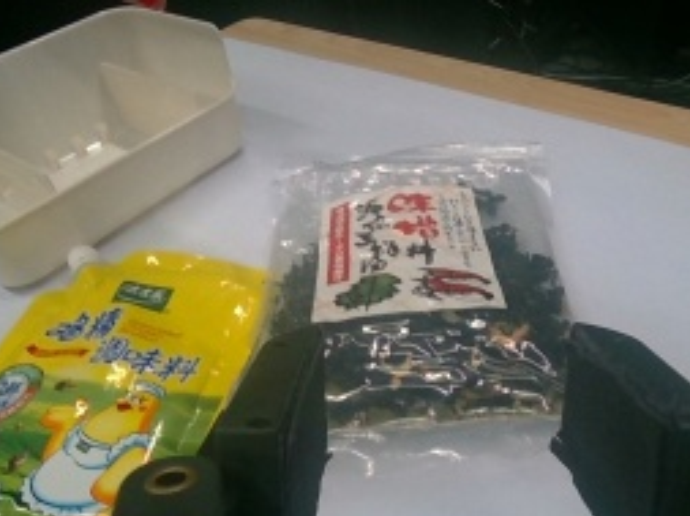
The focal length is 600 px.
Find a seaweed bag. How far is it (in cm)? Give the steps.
Location: (413, 266)
Edge pixels: (274, 307), (558, 273)
Size in pixels = sqrt((558 - 274)^2 + (307 - 273)^2) = 286 px
Actual size ≈ 15.8 cm
Depth = focal length * actual size / size in pixels = 600 * 15.8 / 286 = 33.1 cm
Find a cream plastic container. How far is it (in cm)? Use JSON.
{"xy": [36, 146], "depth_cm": 47.2}
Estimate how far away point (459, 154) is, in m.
0.42
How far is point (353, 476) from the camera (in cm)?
27.6
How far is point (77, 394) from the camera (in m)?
0.30
